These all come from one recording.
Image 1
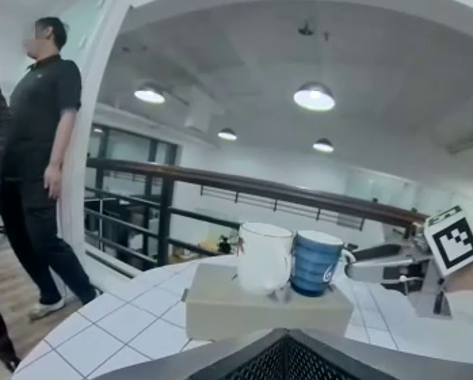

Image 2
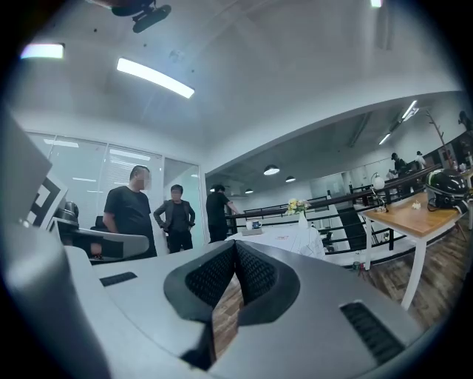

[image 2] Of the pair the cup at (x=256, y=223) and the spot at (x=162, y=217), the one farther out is the spot at (x=162, y=217).
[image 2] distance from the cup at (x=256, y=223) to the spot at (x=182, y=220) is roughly 3.8 ft
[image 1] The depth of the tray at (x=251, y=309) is 0.8 ft.
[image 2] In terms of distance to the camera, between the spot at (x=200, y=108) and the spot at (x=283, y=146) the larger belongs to the spot at (x=283, y=146).
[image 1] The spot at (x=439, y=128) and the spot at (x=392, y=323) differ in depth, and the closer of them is the spot at (x=392, y=323).
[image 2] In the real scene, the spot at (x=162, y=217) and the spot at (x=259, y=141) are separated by 7.3 ft, point to point.
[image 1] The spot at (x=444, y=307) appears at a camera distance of 0.5 ft.
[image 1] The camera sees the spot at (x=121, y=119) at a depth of 14.4 ft.
